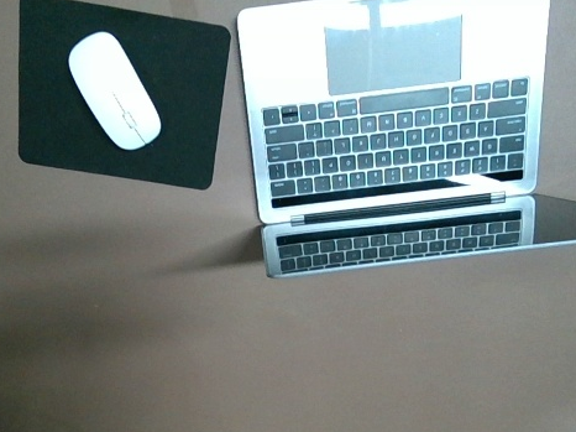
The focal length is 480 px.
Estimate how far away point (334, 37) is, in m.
0.467
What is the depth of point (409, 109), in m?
0.490
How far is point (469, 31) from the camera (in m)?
0.467
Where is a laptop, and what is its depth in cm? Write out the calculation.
Pixel: (396, 103)
Edges: (251, 143), (540, 108)
Size in the image = sqrt((540 - 251)^2 + (143 - 108)^2) = 291 px
Actual size: about 30.2 cm
Depth = focal length * actual size / size in the image = 480 * 30.2 / 291 = 49.8 cm
